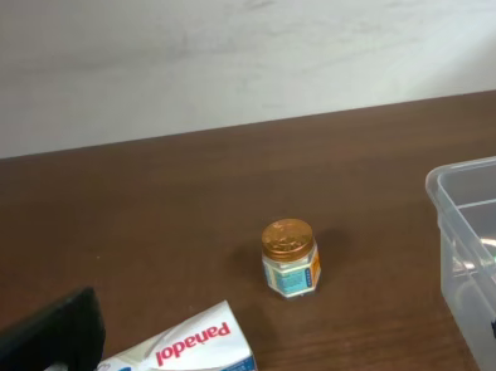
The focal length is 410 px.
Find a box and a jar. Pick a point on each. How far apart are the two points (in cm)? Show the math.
Box: at (197, 355), depth ~ 25.9 cm
Jar: at (292, 269), depth ~ 30.8 cm
Offset in the image plane ~ 7.3 cm
Depth offset = 30.8 - 25.9 = 4.9 cm
Distance = sqrt(offset in the image plane**2 + depth offset**2) = sqrt(7.3**2 + 4.9**2) = 8.8 cm
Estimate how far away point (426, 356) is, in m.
0.26
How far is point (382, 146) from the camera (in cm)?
52.3
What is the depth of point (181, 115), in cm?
63.8
